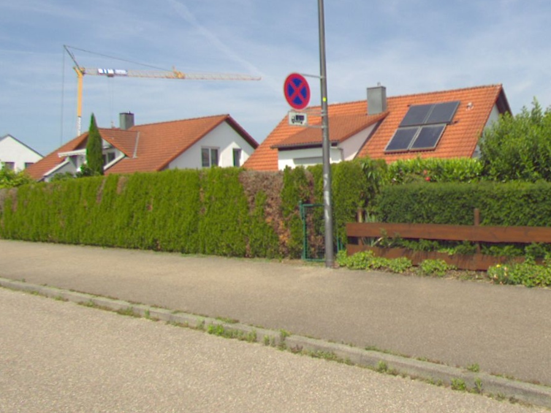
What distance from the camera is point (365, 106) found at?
31227 mm

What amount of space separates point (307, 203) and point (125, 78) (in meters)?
64.0

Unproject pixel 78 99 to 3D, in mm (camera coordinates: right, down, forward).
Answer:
(-20883, -11208, 69331)

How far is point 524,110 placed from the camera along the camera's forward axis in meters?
10.5

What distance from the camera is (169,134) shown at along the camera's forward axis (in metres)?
39.1

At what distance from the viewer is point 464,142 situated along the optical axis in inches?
966

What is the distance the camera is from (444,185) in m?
9.09

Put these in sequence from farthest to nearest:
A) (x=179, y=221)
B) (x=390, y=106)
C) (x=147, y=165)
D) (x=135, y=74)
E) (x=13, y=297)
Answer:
(x=135, y=74) → (x=147, y=165) → (x=390, y=106) → (x=179, y=221) → (x=13, y=297)

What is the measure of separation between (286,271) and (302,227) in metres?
1.15

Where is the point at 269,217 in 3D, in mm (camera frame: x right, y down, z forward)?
(-86, 200, 11626)

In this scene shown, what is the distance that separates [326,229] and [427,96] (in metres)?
19.2

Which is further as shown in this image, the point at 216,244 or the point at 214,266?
the point at 216,244

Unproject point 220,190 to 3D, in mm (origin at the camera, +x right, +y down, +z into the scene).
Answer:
(-1084, -320, 12728)

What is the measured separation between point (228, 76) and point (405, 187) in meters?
69.3

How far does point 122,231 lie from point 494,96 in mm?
18392

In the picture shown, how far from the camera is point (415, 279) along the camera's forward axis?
8524 millimetres

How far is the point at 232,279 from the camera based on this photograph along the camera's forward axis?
9.78 m

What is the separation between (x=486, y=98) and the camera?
26802 mm

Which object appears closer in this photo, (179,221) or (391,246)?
(391,246)

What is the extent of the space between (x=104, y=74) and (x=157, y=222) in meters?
60.3

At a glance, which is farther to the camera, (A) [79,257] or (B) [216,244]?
(A) [79,257]

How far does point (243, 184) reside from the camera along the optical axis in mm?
12291

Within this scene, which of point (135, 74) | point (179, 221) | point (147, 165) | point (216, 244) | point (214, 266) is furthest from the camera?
point (135, 74)
